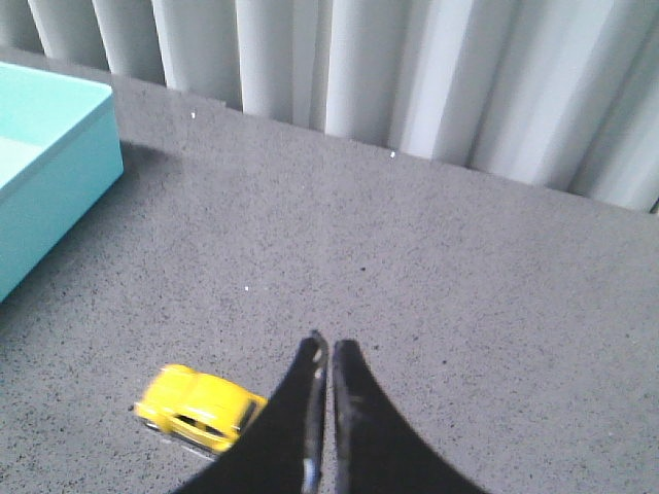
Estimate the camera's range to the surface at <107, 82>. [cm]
73.1
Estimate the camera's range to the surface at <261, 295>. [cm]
48.0
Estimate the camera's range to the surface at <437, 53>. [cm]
56.4
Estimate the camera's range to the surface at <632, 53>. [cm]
51.6
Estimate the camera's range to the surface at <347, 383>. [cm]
9.0
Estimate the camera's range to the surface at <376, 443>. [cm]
7.2
